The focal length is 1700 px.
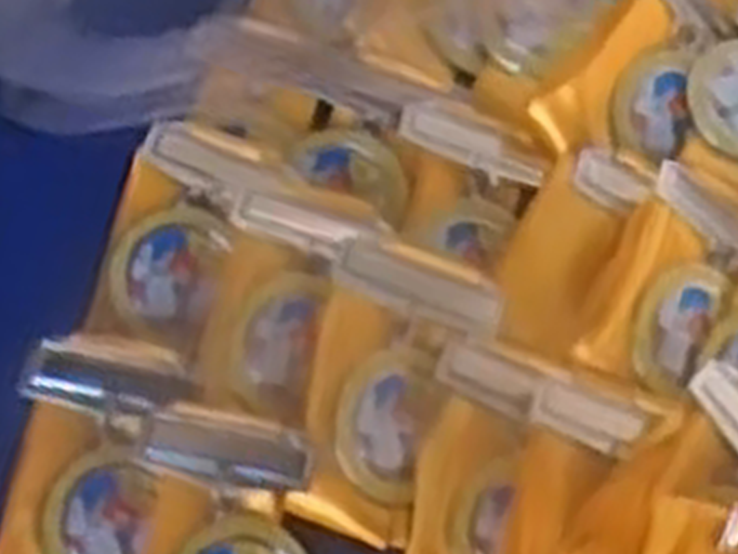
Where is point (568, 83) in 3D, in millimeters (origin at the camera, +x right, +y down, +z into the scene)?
(53, -52, 452)

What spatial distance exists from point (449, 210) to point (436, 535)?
87 millimetres

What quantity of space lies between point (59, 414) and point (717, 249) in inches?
6.76

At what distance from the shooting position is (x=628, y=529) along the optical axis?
39.5 centimetres

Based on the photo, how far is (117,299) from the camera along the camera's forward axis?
0.438 metres

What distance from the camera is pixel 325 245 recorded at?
1.430ft

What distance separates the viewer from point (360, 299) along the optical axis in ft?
1.408

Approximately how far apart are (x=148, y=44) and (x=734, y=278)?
16.9cm

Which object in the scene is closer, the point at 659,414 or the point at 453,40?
the point at 659,414

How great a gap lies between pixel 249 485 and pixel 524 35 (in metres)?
0.149

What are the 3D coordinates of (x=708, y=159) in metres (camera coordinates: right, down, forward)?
(0.091, -0.031, 0.450)

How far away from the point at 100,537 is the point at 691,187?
17.4 centimetres

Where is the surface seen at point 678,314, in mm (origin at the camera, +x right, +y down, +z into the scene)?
(78, 10, 427)

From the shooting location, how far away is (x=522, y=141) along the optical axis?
458 mm

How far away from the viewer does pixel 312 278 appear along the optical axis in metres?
0.432

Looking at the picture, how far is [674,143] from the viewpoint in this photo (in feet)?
1.490

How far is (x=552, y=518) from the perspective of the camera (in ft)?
1.335

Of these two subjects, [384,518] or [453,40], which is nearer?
[384,518]

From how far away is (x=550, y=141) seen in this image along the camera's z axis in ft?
1.483

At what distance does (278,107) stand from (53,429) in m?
0.105
